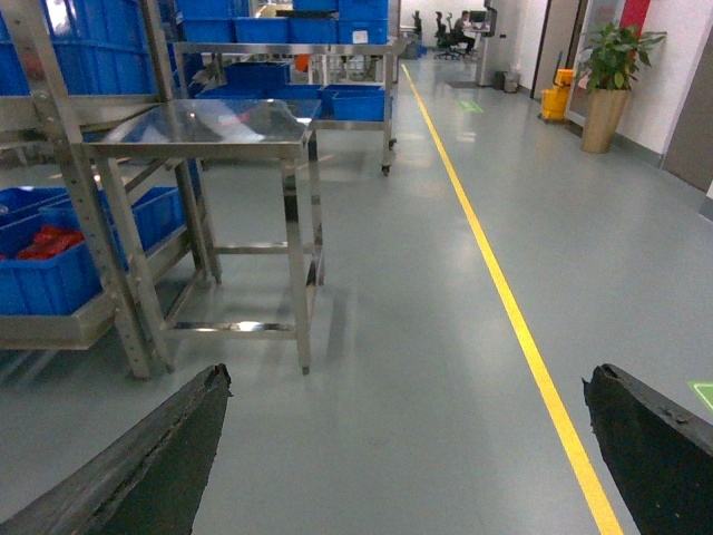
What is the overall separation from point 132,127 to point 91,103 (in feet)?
0.39

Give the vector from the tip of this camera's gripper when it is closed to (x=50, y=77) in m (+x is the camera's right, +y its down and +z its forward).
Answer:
(-0.707, -0.466, 0.890)

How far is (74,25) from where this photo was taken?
4.106 feet

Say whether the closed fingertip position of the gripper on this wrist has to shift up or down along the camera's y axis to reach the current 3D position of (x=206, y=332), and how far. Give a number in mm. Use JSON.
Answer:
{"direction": "down", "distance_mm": 154}

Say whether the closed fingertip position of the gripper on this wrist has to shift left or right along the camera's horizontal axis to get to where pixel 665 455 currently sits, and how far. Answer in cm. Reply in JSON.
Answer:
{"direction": "right", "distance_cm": 4.4}

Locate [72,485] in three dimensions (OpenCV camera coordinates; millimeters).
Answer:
(-43, 31, 66)

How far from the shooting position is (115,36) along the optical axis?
1.41 m

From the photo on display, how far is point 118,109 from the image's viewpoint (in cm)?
129.3

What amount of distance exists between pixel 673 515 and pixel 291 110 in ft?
5.05

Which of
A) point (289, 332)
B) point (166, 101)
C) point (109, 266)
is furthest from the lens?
point (166, 101)

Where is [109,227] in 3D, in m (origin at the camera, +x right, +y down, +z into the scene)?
(-0.704, -0.135, 1.231)

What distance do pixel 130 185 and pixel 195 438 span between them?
4.468 ft

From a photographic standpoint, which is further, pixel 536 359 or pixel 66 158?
pixel 536 359

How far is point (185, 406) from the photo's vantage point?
8.2 cm

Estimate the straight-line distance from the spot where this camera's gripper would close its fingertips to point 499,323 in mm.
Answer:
1768

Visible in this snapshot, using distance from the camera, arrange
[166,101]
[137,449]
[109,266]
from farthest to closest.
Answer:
[166,101] > [109,266] > [137,449]

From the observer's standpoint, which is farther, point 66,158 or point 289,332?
point 289,332

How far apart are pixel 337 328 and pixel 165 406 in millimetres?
1672

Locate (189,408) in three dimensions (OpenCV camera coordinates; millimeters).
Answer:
(-32, 24, 82)

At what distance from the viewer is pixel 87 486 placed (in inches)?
2.55

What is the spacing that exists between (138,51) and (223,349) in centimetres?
107.0

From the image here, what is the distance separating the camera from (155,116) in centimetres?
138.0

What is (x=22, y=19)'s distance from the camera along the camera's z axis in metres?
0.93

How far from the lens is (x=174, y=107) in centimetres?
151.5

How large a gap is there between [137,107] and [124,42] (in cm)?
23.8

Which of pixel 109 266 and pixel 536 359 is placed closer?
pixel 109 266

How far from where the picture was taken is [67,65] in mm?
1298
